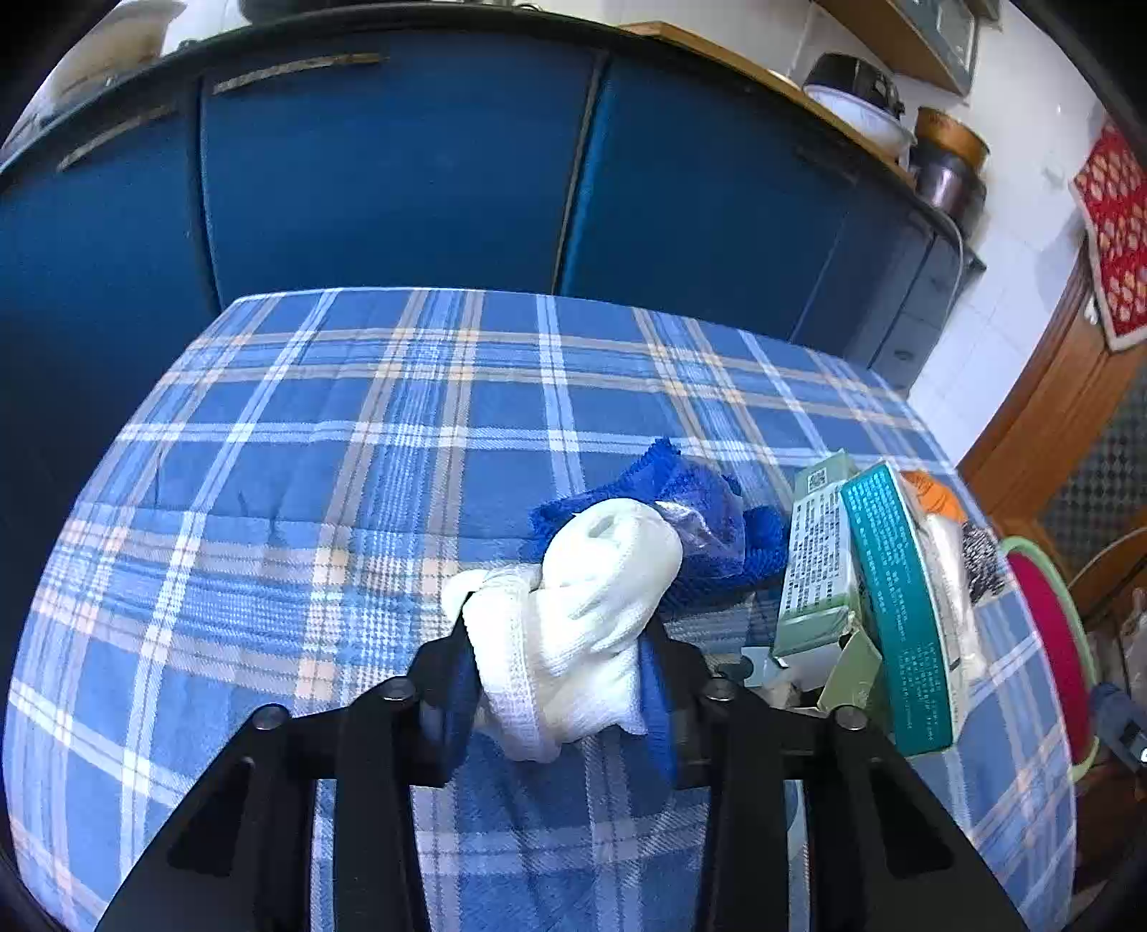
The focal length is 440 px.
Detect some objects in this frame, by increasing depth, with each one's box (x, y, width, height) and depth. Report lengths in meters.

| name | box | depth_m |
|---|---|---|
| green box | [840, 462, 127, 293] | 0.090 |
| green box | [773, 450, 89, 207] | 0.112 |
| blue cloth | [521, 437, 266, 176] | 0.126 |
| orange packet | [903, 471, 64, 54] | 0.181 |
| blue cabinet | [561, 60, 295, 279] | 0.431 |
| blue cabinet | [793, 179, 141, 187] | 0.585 |
| blue cabinet | [870, 314, 71, 78] | 0.897 |

